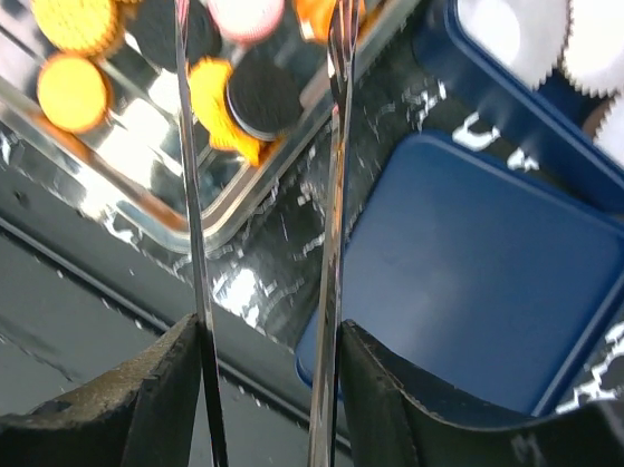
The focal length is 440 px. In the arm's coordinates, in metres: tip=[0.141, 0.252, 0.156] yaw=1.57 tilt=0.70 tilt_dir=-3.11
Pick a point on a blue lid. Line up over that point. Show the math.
Blue lid: at (488, 278)
Going straight down, the gripper lands at: (279, 265)
Offset right in the image ≈ 0.141 m
Offset up in the image ≈ -0.011 m
Image right, in the arm's axes = (cos(yaw), sin(yaw)) = (cos(1.57), sin(1.57)) = (0.001, 1.000)
Image up, in the arm's axes = (-sin(yaw), cos(yaw)) = (-1.000, 0.001)
Move = offset right × image right + offset up × image up = 0.141 × (0.001, 1.000) + (-0.011) × (-1.000, 0.001) = (0.011, 0.141) m
Target = tip + move = (0.141, 0.252) + (0.011, 0.141) = (0.152, 0.393) m
Distance to move = √(0.011² + 0.141²) = 0.141 m
Lined up before moving (within 0.02 m)? 0.141 ≥ 0.02, so no
